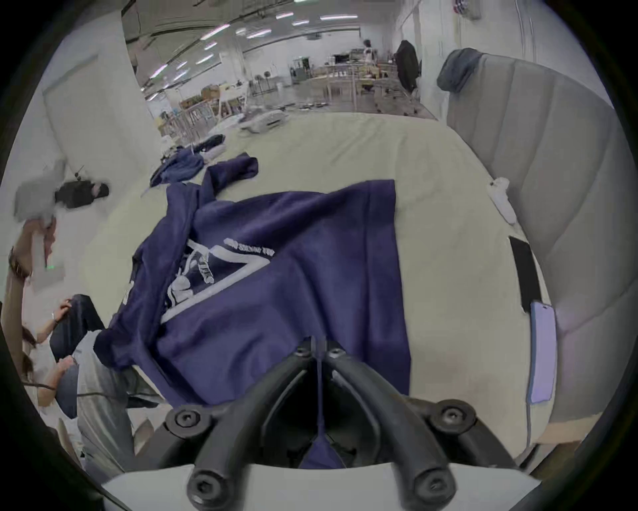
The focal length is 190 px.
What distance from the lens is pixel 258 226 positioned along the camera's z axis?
10.95 inches

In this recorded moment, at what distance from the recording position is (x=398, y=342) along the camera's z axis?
194 millimetres

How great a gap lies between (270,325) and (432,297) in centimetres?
21.5

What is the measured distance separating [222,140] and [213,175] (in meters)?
0.43

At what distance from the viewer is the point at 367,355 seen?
191 mm

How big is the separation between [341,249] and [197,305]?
0.774 ft

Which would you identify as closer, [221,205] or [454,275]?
[454,275]

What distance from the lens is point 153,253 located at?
0.960 ft

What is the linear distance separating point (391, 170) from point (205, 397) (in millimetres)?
544

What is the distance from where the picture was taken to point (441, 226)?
0.28 m

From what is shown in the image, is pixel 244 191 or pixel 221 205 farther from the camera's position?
pixel 244 191

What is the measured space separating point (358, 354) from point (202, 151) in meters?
0.90

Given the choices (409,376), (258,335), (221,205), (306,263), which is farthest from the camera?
(221,205)

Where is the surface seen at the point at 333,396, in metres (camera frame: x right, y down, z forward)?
(0.007, 0.065, 0.072)

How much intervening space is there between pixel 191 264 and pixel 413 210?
41.2cm

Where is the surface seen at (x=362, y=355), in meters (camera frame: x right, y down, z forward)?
(0.048, 0.110, 0.189)

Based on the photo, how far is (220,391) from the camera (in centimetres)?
17.7

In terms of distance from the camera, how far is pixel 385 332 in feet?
0.66

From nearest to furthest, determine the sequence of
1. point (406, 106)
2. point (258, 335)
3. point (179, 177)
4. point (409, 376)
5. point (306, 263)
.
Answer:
point (409, 376), point (258, 335), point (306, 263), point (179, 177), point (406, 106)

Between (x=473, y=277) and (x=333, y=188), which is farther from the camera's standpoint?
(x=333, y=188)

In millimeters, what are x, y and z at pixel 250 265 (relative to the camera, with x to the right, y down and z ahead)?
(-106, 14, 282)

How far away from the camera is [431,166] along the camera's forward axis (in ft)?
1.29

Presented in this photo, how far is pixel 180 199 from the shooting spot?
1.192 ft
